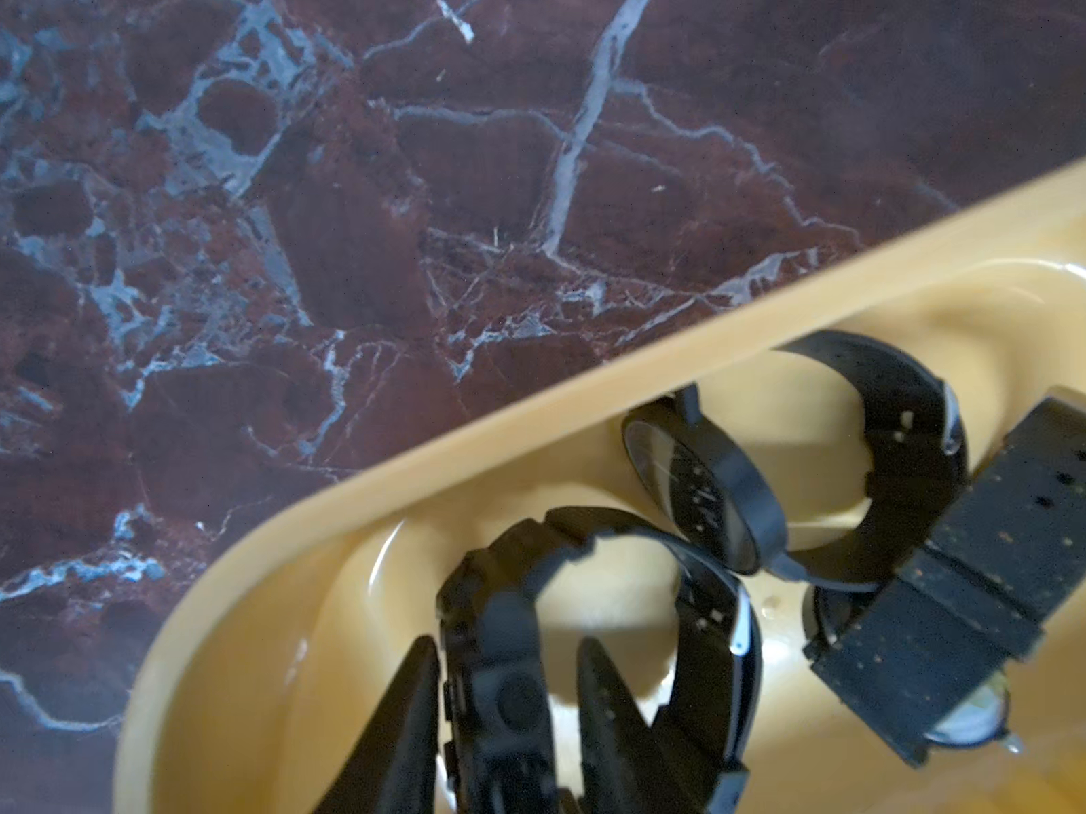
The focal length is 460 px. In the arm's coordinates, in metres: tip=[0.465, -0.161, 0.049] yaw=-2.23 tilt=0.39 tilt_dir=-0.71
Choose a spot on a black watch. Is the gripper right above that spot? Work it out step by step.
Black watch: pixel (704, 481)
Spot straight below the gripper: (514, 662)
Error right in the picture ≈ 0.038 m
Error up in the picture ≈ 0.036 m
Picture right, in the arm's axes = (cos(yaw), sin(yaw)) = (cos(-2.23), sin(-2.23)) = (-0.612, -0.790)
Picture up, in the arm's axes = (-sin(yaw), cos(yaw)) = (0.790, -0.612)
Move = error right × picture right + error up × picture up = 0.038 × (-0.612, -0.790) + 0.036 × (0.790, -0.612) = (0.005, -0.052) m
New position = tip + move = (0.465, -0.161) + (0.005, -0.052) = (0.470, -0.213) m
Length of the move = √(0.005² + (-0.052)²) = 0.052 m
Lined up (within 0.02 m)? 0.052 ≥ 0.02, so no
